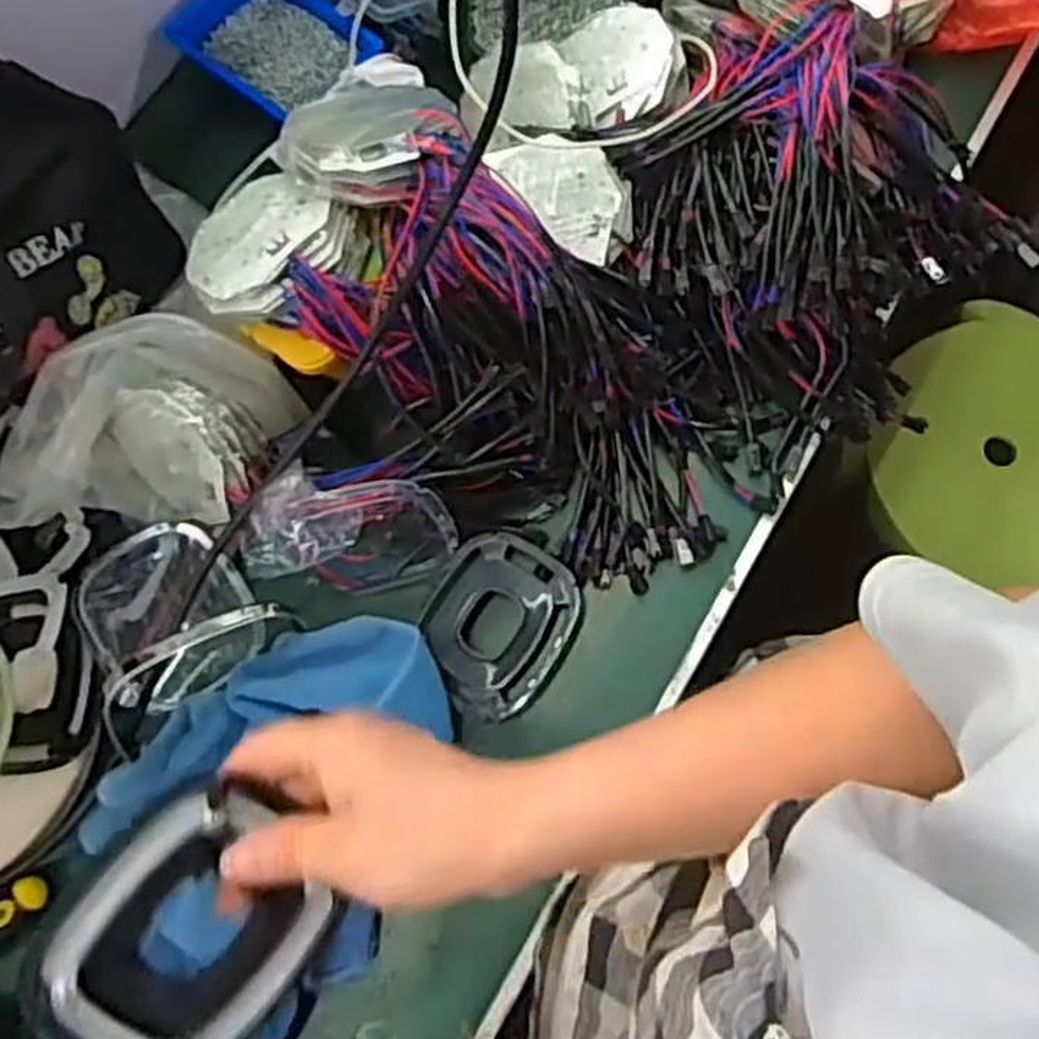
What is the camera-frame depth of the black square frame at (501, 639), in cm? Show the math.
Edges: (554, 557), (460, 713)
Actual size parallel to the image plane: about 12.0 cm
Size in pixels = sqrt((554 - 460)^2 + (713 - 557)^2) = 182 px
Focal length: about 990 px
Distance from the camera = focal length * actual size / size in pixels = 990 * 12.0 / 182 = 65.3 cm
